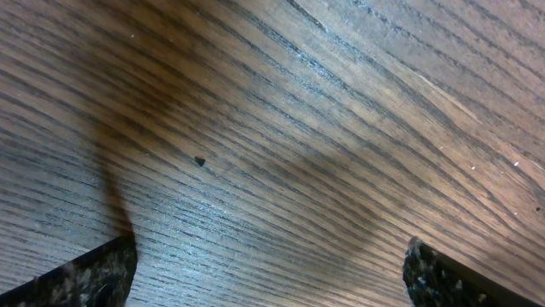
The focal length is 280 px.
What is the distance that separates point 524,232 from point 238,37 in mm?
151

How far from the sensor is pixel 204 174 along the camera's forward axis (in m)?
0.09

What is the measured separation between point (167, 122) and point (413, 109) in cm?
8.0

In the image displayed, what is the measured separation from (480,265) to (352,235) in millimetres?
73

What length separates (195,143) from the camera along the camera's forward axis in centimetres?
8.6

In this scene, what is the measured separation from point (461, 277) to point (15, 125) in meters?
0.12

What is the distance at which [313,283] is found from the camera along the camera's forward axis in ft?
0.38

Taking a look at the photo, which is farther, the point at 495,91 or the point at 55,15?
the point at 495,91

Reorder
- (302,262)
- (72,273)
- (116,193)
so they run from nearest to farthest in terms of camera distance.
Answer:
(72,273) → (116,193) → (302,262)

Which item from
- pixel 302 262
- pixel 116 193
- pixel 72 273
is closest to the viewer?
pixel 72 273

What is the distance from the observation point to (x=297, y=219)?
10.3 cm

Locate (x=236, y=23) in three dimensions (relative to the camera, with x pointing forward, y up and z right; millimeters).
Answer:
(76, 35, -10)

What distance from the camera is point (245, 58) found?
79 mm

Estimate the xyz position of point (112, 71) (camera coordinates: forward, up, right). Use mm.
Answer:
(75, 22, -43)

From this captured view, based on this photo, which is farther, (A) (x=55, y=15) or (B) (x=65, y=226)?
(B) (x=65, y=226)

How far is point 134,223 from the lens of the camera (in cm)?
9.3

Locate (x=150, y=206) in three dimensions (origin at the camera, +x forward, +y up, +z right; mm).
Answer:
(91, -18, -40)

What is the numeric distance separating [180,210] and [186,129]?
1.12 inches

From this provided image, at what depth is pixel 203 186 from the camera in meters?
0.09

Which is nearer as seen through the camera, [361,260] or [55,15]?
[55,15]

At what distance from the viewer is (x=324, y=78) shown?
85 millimetres

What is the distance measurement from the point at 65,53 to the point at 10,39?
12mm

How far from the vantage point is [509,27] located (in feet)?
0.29
